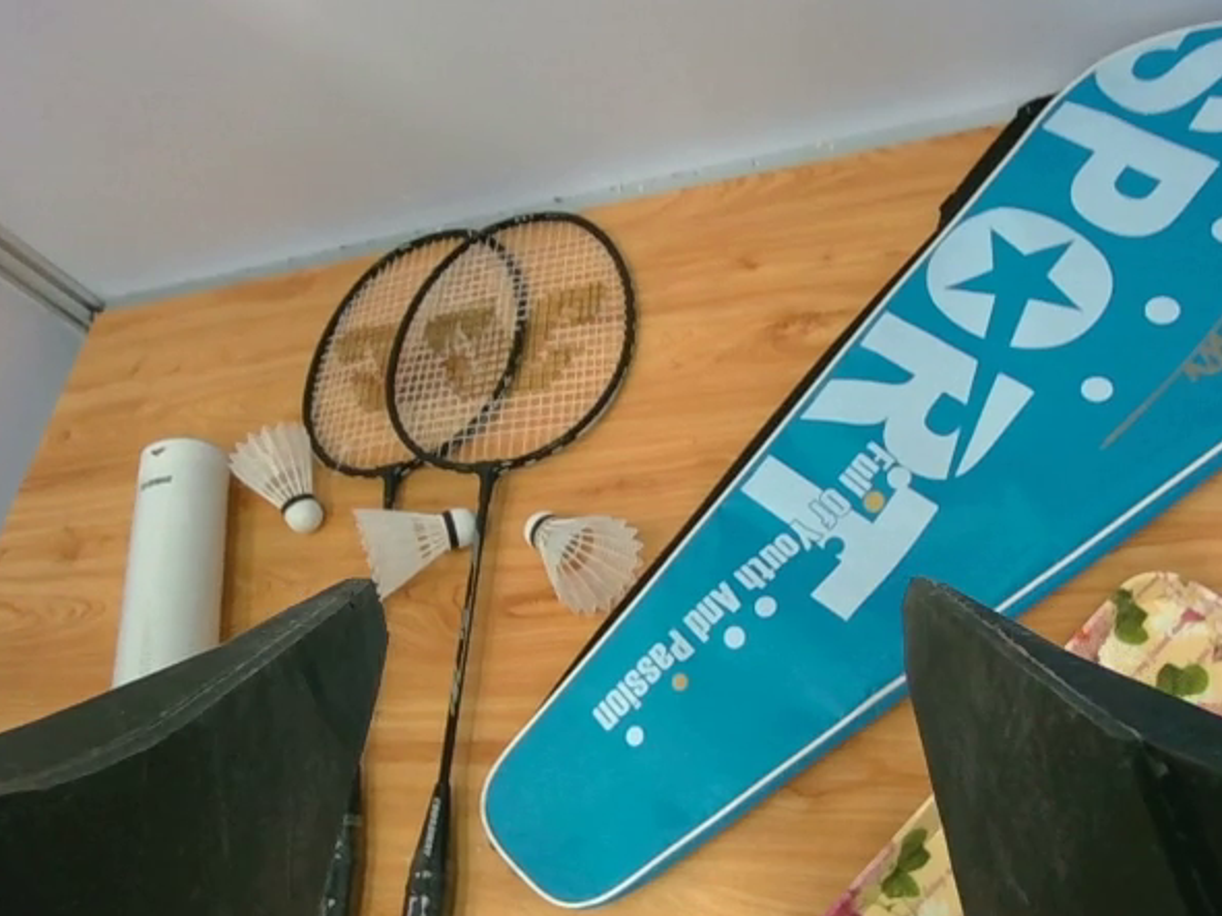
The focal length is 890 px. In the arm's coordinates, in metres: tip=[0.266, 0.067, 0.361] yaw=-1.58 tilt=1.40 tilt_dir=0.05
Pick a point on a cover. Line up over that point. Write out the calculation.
Cover: at (1016, 416)
Where the gripper would land: (874, 851)
Gap right in the picture ~ 0.107 m
Gap up in the picture ~ 0.223 m
Picture right, in the arm's axes = (cos(yaw), sin(yaw)) = (cos(-1.58), sin(-1.58)) = (-0.009, -1.000)
Picture up, in the arm's axes = (-sin(yaw), cos(yaw)) = (1.000, -0.009)
Move = gap right * picture right + gap up * picture up = 0.107 * (-0.009, -1.000) + 0.223 * (1.000, -0.009) = (0.222, -0.109) m
New position = tip + move = (0.266, 0.067) + (0.222, -0.109) = (0.488, -0.042) m
Length of the move = sqrt(0.222**2 + (-0.109)**2) = 0.247 m
Lined up before the move (within 0.02 m)? 0.247 >= 0.02, so no
